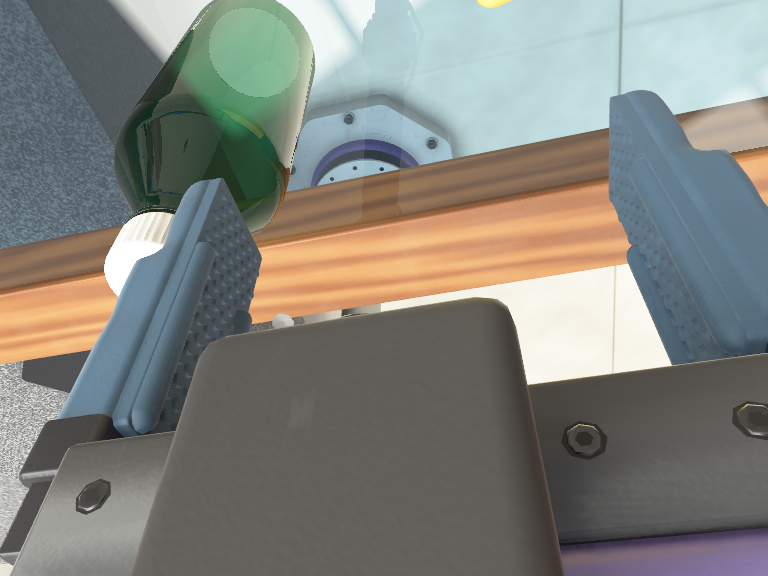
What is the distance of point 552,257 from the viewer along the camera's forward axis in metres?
0.409

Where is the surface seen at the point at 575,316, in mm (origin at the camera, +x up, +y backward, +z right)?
(-72, -1533, 486)

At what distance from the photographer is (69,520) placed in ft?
0.248

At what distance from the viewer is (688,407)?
2.63 inches

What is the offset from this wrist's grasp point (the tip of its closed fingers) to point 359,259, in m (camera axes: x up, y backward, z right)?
(-0.007, -0.257, -0.025)

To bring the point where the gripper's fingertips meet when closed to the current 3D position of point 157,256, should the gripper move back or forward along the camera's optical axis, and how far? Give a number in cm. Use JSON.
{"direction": "back", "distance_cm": 2.3}

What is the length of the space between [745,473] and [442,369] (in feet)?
0.113

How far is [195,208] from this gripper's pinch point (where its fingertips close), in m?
0.055

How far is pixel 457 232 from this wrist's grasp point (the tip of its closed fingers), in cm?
24.4

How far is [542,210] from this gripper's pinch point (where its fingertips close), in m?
0.246

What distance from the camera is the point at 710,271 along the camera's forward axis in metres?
0.094

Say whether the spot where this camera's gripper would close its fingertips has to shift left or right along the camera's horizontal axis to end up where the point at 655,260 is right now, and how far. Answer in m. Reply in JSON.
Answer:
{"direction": "right", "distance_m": 0.046}

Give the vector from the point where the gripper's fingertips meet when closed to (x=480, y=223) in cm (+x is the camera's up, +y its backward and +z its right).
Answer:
(1.5, -23.5, 5.4)

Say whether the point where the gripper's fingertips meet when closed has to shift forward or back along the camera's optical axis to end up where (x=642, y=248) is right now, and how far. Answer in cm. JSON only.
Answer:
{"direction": "back", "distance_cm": 2.7}

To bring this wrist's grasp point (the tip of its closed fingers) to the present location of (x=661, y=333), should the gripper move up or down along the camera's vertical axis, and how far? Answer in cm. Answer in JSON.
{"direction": "down", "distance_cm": 3.5}

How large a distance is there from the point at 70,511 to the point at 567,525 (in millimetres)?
60

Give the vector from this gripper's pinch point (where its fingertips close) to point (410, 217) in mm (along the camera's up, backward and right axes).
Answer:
(19, -236, 9)

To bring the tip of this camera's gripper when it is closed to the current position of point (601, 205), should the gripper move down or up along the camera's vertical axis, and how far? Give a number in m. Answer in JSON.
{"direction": "up", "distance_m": 0.025}

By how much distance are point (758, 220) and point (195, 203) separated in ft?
0.384

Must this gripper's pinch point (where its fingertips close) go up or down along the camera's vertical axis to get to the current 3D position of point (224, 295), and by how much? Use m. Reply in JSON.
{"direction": "down", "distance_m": 0.028}
